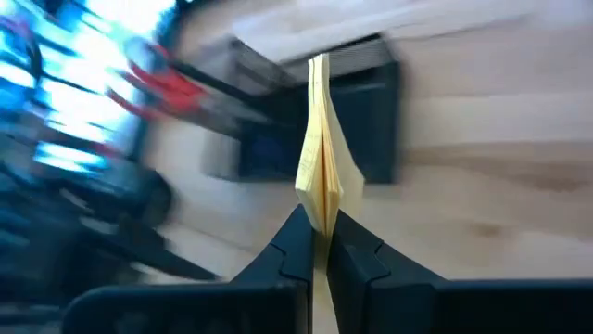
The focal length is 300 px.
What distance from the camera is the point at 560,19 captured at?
19.7cm

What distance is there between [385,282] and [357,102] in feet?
0.797

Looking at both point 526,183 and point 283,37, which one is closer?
point 526,183

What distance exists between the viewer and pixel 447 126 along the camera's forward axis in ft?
0.749

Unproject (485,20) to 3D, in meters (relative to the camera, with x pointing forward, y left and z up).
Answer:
(0.227, -0.145, 0.111)

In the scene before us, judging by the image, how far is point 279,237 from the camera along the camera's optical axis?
7.7 centimetres

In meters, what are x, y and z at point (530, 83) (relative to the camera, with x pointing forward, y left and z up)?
(0.200, -0.157, 0.056)

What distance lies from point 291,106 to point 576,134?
0.232m

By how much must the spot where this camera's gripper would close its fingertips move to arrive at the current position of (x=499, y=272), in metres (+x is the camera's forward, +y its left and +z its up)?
(0.078, -0.118, -0.047)

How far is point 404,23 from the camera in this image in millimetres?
271

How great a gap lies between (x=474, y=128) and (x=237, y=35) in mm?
355

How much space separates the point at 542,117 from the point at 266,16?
1.121ft

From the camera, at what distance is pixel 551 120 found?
0.188m

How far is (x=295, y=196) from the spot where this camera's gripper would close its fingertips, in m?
0.201

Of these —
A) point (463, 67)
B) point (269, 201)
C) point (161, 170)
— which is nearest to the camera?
point (463, 67)

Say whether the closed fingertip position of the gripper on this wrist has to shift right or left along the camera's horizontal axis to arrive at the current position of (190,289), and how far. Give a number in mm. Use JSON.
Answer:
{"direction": "left", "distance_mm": 23}

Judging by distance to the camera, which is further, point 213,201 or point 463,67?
point 213,201

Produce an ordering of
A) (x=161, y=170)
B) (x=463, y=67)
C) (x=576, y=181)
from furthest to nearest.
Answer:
(x=161, y=170)
(x=463, y=67)
(x=576, y=181)

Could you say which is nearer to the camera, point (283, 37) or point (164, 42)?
point (283, 37)

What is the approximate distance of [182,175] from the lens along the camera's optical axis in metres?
0.460

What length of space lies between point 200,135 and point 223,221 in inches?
5.75

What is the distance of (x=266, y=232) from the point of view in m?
0.324

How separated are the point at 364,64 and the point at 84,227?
0.910ft

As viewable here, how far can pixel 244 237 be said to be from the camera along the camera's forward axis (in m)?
0.344

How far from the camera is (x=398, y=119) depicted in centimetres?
25.4

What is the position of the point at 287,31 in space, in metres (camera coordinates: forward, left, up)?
(0.374, 0.009, 0.169)

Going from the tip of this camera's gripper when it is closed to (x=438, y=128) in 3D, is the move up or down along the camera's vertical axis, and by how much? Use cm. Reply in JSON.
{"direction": "up", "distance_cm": 4.9}
